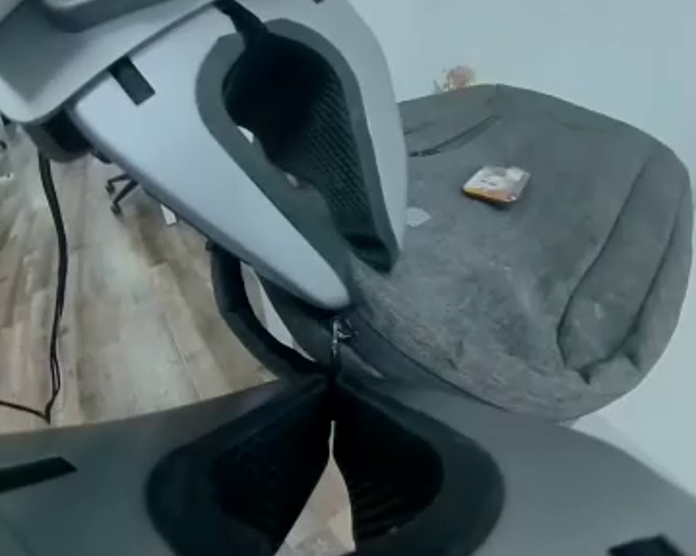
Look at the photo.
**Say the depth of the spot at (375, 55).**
approximately 0.099 m

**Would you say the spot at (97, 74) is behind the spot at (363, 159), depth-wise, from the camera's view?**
no

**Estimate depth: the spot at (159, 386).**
approximately 0.899 m

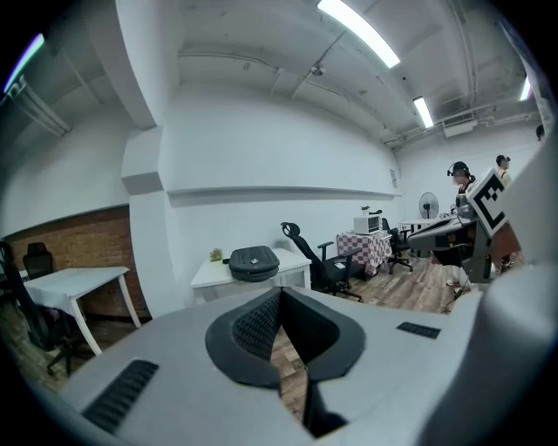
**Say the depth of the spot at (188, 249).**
approximately 1.253 m

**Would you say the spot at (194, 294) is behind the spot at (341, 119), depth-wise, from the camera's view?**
no

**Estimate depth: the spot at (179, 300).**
approximately 1.011 m

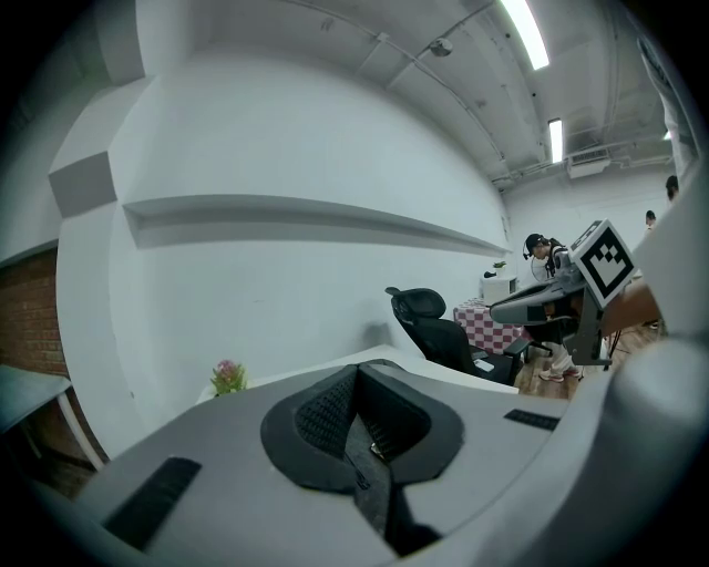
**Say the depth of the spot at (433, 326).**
approximately 0.654 m

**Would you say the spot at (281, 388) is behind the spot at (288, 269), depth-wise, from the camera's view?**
no

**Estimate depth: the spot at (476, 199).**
approximately 1.998 m

